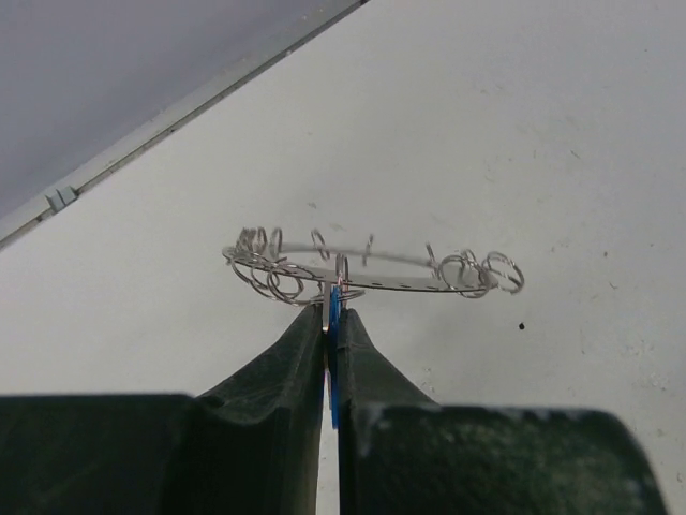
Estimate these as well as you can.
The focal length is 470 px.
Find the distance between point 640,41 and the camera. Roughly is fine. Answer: 47 centimetres
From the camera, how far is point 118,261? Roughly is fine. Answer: 44 centimetres
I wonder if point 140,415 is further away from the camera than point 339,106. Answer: nope
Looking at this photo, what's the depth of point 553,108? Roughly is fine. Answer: 45 centimetres
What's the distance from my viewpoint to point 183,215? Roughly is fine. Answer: 45 centimetres
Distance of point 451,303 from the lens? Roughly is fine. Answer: 40 centimetres
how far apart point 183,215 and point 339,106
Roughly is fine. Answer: 19 centimetres
